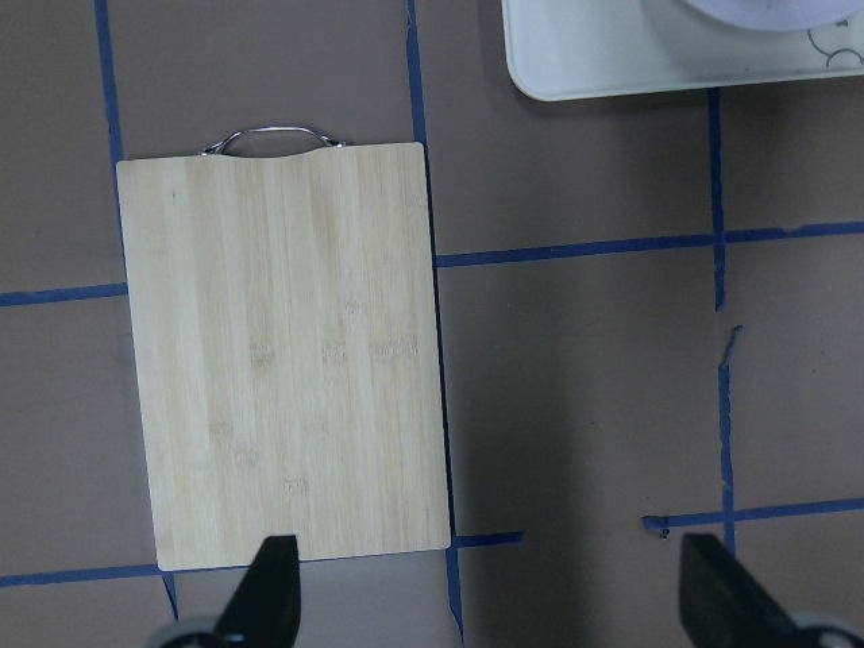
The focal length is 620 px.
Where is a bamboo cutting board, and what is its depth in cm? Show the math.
Pixel: (282, 351)
Opposite edges: (270, 158), (300, 549)
Size in the image = sqrt((300 - 270)^2 + (549 - 158)^2) = 392 px
Real size ≈ 32.1 cm
Depth = focal length * real size / size in the image = 620 * 32.1 / 392 = 50.8 cm
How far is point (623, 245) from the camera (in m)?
0.512
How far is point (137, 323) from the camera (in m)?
0.501
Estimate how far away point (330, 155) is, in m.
0.495
